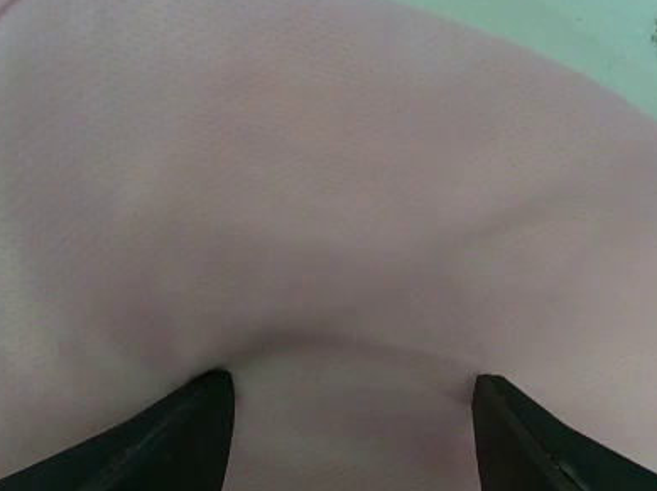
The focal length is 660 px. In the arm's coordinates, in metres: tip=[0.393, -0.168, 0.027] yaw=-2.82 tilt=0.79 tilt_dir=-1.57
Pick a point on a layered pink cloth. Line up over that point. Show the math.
Layered pink cloth: at (174, 157)
Going straight down, the gripper lands at: (349, 385)
Error right in the picture ≈ -0.036 m
Error up in the picture ≈ 0.049 m
Picture right, in the arm's axes = (cos(yaw), sin(yaw)) = (cos(-2.82), sin(-2.82)) = (-0.949, -0.316)
Picture up, in the arm's axes = (-sin(yaw), cos(yaw)) = (0.316, -0.949)
Move = error right * picture right + error up * picture up = -0.036 * (-0.949, -0.316) + 0.049 * (0.316, -0.949) = (0.050, -0.035) m
Target = tip + move = (0.393, -0.168) + (0.050, -0.035) = (0.443, -0.203) m
Length of the move = sqrt(0.050^2 + (-0.035)^2) = 0.061 m
Lined up before moving (within 0.02 m)? 0.061 >= 0.02, so no
